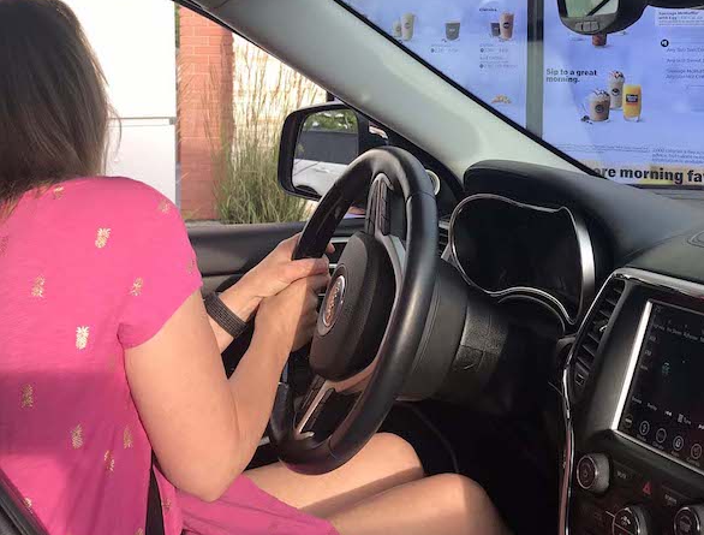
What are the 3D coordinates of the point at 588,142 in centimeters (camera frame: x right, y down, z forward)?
(66, -35, 275)

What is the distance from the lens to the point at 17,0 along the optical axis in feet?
4.36

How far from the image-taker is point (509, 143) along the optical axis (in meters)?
2.29

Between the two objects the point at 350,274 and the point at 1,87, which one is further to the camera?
the point at 350,274

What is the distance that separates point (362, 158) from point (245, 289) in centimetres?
31

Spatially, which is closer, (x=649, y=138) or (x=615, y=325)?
(x=615, y=325)

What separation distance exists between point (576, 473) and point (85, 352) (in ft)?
2.47

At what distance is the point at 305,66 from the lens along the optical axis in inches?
90.3

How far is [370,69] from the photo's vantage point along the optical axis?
2.26m

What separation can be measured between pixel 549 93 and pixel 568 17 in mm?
4481

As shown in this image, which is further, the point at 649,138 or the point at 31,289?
the point at 649,138

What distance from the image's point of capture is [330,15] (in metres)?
2.23

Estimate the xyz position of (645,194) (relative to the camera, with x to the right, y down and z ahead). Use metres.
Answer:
(0.54, -0.14, 1.81)

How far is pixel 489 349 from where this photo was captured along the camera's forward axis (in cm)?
166

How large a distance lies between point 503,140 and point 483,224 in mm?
399

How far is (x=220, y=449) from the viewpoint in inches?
52.2

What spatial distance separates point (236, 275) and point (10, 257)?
1.36 metres

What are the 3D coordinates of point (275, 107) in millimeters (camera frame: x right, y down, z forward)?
(-487, -1020, 6285)

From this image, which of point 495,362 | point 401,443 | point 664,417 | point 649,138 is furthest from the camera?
point 649,138

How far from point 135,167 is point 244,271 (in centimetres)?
477

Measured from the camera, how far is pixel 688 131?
763 cm

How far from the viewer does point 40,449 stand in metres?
1.20

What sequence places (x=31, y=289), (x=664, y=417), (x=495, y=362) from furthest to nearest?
(x=495, y=362) → (x=664, y=417) → (x=31, y=289)
